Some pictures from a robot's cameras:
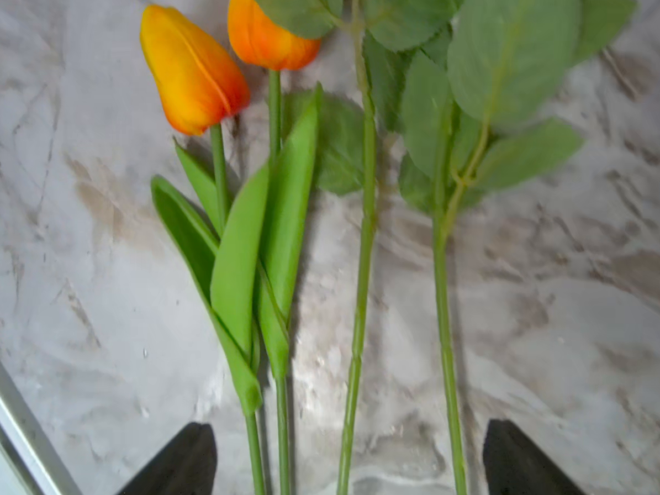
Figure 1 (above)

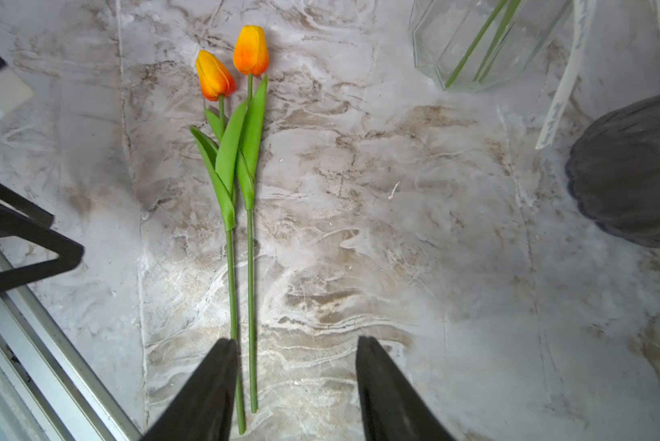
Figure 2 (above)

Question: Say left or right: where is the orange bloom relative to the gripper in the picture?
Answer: left

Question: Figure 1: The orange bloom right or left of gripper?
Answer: left

